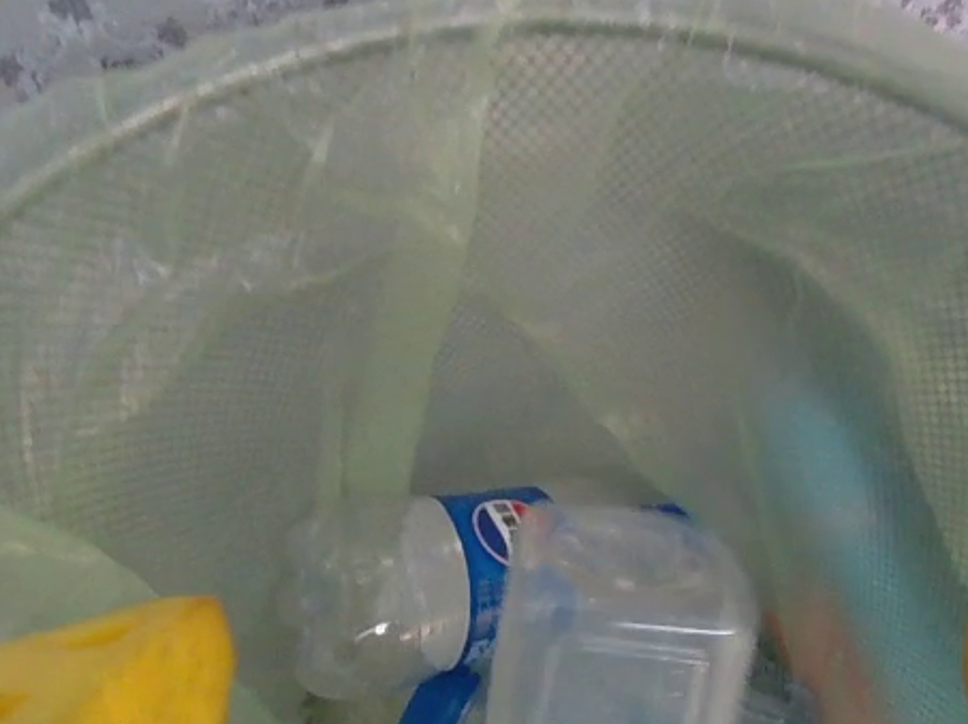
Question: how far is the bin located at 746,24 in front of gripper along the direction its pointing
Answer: Approximately 11.2 centimetres.

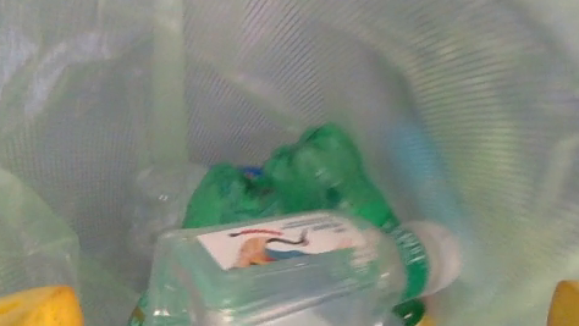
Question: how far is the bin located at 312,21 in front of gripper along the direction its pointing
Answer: Approximately 17.3 centimetres.

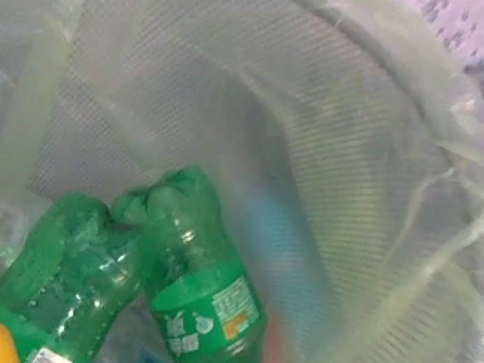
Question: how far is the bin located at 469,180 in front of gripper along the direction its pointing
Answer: Approximately 10.9 centimetres.

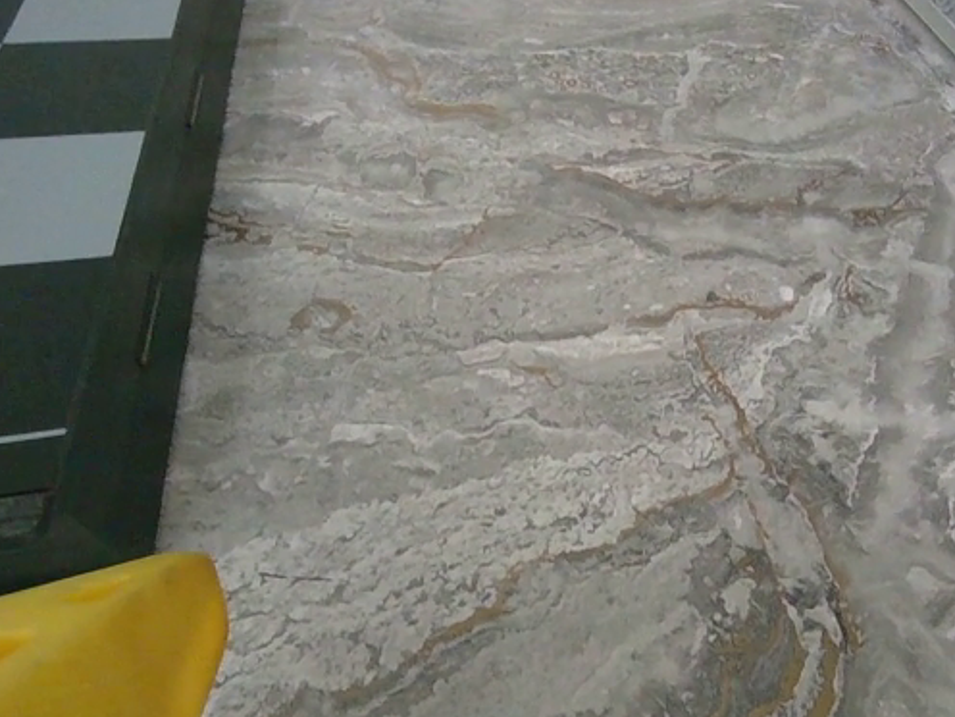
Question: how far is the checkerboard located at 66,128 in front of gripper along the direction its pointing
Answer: Approximately 10.2 centimetres.

